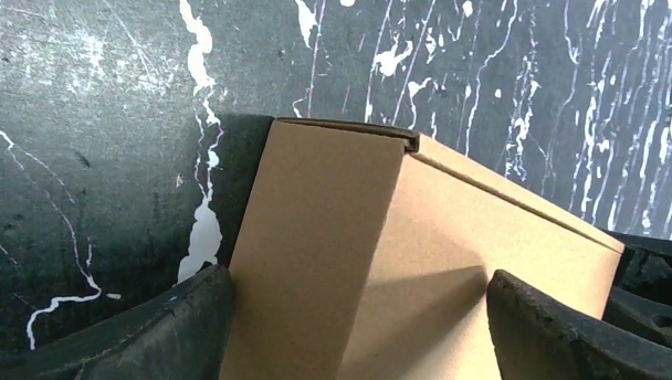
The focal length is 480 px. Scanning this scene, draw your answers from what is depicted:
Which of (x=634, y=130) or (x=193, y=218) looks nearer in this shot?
(x=193, y=218)

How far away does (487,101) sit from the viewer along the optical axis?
237 mm

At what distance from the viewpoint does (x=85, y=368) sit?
0.242ft

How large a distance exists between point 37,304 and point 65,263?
1.2 cm

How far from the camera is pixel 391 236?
0.386 feet

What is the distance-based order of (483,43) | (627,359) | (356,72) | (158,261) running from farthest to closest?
(483,43)
(356,72)
(158,261)
(627,359)

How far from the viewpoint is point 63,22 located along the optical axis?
0.12 metres

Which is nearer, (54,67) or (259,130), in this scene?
(54,67)

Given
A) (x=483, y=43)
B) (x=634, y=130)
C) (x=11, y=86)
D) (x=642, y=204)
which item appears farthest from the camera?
(x=642, y=204)

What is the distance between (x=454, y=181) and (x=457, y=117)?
101mm

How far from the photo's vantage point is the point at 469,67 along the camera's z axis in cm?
22.3

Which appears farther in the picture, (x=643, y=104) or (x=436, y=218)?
(x=643, y=104)

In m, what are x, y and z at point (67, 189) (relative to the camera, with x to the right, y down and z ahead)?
(-0.067, 0.000, 0.123)

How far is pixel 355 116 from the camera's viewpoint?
0.595ft

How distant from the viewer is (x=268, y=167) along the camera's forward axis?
152 mm

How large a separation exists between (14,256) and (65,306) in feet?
0.06

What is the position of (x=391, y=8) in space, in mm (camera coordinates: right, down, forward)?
(22, -69, 184)

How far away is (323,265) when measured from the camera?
0.12 meters

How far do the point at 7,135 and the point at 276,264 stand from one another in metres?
0.07

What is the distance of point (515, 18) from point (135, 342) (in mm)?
230

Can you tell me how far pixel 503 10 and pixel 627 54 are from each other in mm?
179

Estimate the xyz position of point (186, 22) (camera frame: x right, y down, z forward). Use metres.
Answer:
(-0.040, -0.045, 0.135)

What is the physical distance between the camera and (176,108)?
0.14 meters
